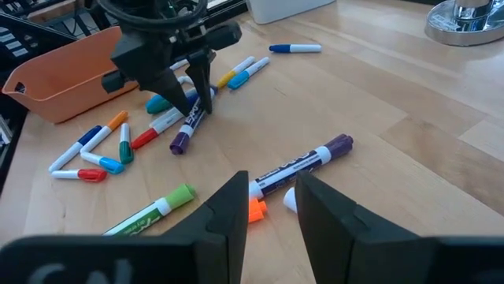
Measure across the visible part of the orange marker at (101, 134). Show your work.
Real size ≈ 8.5 cm
Endpoints: (82, 152), (126, 112)
Size in pixels = √((126 - 82)² + (152 - 112)²) = 59 px
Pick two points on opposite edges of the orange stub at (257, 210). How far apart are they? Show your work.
Real size ≈ 1.8 cm
Endpoints: (257, 199), (257, 220)
Size in pixels = 220 - 199 = 21 px
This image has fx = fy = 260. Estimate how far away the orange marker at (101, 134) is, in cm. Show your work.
Distance = focal length × real size / size in pixels = 260 × 8.5 / 59 = 37.5 cm
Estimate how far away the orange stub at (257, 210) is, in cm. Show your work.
Distance = focal length × real size / size in pixels = 260 × 1.8 / 21 = 22.3 cm
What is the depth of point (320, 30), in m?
0.465
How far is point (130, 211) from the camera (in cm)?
26.8
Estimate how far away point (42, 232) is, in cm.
27.7
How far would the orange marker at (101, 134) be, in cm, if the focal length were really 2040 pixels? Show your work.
Distance = focal length × real size / size in pixels = 2040 × 8.5 / 59 = 293.9 cm
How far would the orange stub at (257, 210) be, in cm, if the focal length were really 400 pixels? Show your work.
Distance = focal length × real size / size in pixels = 400 × 1.8 / 21 = 34.3 cm
